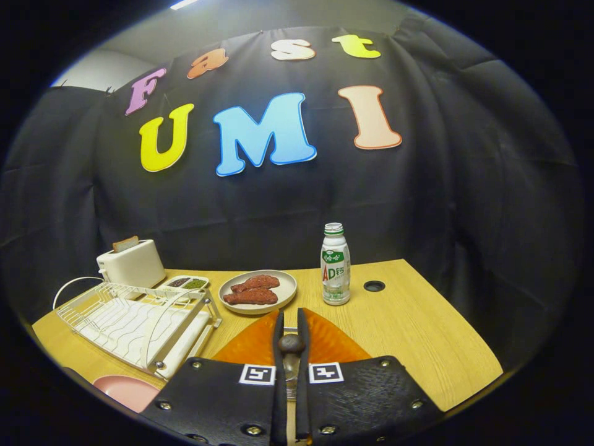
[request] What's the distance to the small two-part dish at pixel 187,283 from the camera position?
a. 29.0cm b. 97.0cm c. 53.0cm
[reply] c. 53.0cm
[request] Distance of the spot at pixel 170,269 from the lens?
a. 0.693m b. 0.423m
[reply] a. 0.693m
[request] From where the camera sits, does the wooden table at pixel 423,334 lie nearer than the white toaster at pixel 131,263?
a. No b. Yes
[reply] b. Yes
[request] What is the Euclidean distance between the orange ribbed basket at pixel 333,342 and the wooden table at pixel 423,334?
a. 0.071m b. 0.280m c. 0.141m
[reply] b. 0.280m
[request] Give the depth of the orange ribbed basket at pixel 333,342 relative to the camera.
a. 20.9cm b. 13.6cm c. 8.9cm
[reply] c. 8.9cm
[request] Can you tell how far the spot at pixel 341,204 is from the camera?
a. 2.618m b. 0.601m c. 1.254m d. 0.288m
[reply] b. 0.601m
